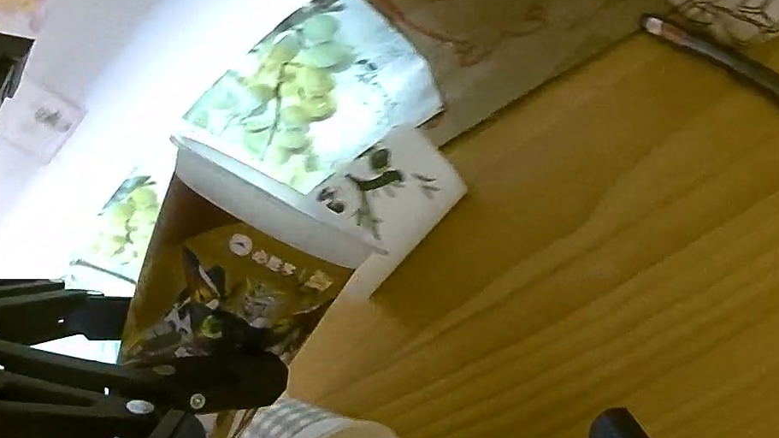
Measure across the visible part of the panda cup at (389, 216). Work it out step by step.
Physical span: about 5.6 cm
Opposite edges: (345, 167), (416, 245)
Span in pixels = sqrt((416 - 345)^2 + (245 - 167)^2) = 105 px
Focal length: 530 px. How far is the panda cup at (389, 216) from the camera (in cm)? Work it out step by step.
Depth = focal length * physical span / span in pixels = 530 * 5.6 / 105 = 28.3 cm
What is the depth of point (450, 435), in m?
0.25
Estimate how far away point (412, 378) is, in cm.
27.4
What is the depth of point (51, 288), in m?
0.20
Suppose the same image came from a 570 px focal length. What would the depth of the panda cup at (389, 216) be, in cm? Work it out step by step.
Depth = focal length * physical span / span in pixels = 570 * 5.6 / 105 = 30.4 cm
